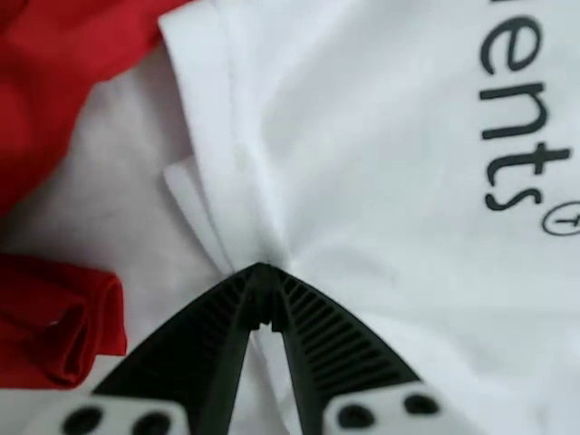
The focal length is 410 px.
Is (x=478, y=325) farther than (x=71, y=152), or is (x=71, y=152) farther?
(x=478, y=325)

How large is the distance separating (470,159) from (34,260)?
126 millimetres

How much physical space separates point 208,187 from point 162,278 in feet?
0.106

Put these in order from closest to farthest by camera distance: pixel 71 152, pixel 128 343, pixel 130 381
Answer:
pixel 130 381, pixel 71 152, pixel 128 343

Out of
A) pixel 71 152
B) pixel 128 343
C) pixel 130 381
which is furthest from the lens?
pixel 128 343

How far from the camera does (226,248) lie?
11.8 centimetres

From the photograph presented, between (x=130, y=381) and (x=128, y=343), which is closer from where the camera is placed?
(x=130, y=381)

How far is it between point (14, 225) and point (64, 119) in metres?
0.046

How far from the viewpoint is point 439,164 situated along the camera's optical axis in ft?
0.376

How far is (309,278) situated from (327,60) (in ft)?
0.211

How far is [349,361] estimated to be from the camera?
0.295 feet

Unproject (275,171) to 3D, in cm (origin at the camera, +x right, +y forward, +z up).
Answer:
(-0.4, 11.2, 1.3)

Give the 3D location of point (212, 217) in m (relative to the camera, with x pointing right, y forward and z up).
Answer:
(-0.022, 0.113, 0.000)

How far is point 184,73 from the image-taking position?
9.3cm

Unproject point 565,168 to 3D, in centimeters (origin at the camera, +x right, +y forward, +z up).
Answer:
(7.6, 11.4, 1.4)

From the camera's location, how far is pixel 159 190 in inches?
4.27

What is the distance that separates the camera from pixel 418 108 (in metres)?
0.108

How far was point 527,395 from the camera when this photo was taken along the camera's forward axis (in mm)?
150

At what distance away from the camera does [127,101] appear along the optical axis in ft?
0.326

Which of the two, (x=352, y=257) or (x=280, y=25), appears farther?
(x=352, y=257)

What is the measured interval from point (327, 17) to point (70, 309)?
0.100m

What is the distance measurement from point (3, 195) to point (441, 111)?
0.107 m

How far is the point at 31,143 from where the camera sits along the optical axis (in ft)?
0.278
